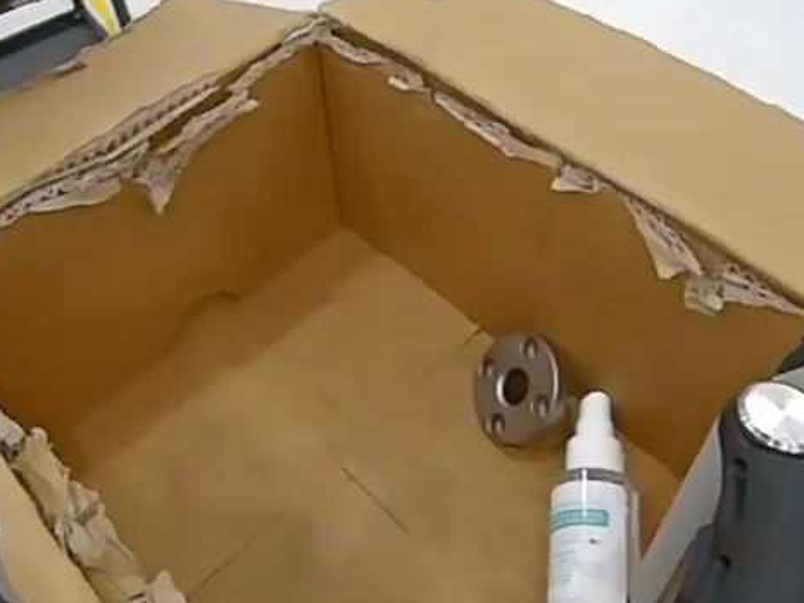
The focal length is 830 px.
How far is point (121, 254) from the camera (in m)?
0.408
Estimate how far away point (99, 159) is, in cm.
37.4
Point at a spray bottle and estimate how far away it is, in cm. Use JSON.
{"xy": [592, 507], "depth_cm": 36.3}
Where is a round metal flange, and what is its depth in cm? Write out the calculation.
Location: (523, 393)
Edge pixels: (497, 340), (541, 439)
Apparent span = sqrt((541 - 497)**2 + (439 - 340)**2) = 108 px
Actual span ~ 5.3 cm
Depth = focal length * actual span / apparent span = 830 * 5.3 / 108 = 40.7 cm
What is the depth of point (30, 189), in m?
0.360
